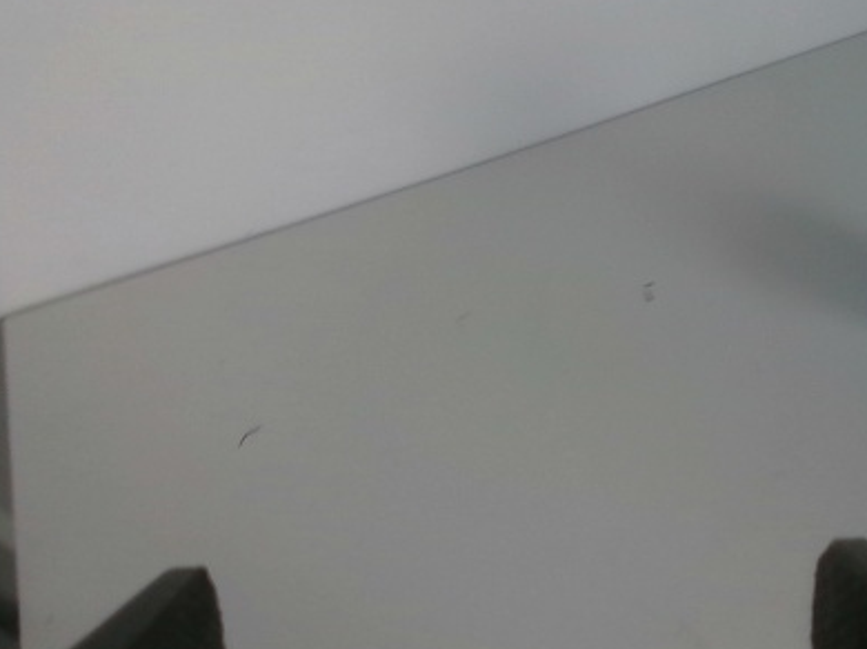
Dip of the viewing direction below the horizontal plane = 53 degrees
